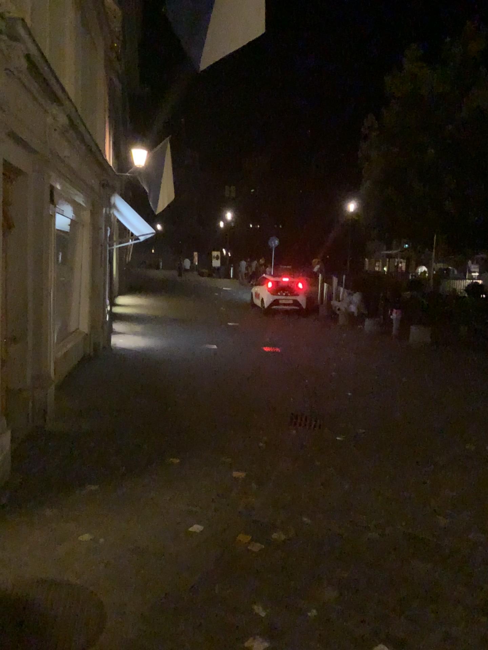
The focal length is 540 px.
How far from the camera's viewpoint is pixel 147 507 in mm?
3592

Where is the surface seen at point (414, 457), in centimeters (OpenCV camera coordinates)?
(155, 126, 489)

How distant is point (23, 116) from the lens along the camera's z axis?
4.20 metres

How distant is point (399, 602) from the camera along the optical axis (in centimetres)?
267

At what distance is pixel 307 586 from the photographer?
277 centimetres

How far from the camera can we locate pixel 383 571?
2.94 m

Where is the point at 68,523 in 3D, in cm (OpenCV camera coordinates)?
(-106, 125, 331)

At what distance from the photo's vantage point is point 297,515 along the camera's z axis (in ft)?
11.8

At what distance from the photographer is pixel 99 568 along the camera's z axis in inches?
111

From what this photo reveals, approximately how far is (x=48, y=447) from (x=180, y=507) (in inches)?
65.2

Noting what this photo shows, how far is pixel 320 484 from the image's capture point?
4.17 m

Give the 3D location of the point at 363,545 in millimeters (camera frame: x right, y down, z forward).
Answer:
(713, 1352, 3211)

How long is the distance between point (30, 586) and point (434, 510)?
2.61 meters

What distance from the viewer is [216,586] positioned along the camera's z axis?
2.73 metres
